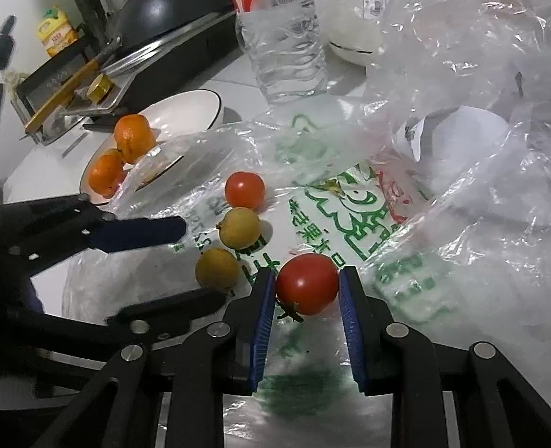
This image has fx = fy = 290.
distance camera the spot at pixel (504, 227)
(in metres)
0.11m
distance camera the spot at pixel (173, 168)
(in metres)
0.20m
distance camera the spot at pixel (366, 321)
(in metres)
0.08m
